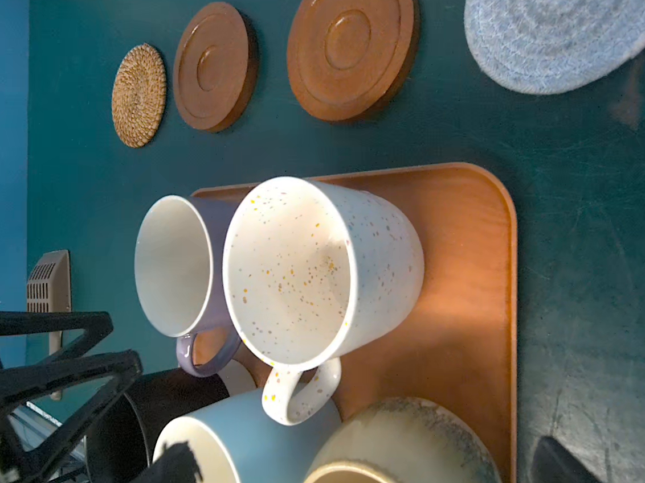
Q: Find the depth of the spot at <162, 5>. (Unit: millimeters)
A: 436
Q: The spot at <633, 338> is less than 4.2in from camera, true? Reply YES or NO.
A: NO
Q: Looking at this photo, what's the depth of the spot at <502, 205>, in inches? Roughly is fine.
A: 9
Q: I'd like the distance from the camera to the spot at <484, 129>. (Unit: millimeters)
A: 227
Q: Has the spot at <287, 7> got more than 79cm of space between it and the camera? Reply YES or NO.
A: NO
